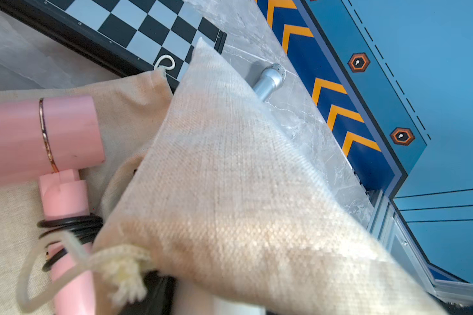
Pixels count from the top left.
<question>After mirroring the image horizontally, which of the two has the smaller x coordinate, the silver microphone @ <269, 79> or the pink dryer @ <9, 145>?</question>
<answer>The silver microphone</answer>
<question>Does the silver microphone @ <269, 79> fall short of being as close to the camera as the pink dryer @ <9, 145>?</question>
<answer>Yes</answer>
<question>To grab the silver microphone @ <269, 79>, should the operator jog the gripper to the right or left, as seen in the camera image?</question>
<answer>Right</answer>
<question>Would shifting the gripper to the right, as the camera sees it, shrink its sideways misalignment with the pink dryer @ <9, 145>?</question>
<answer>No</answer>
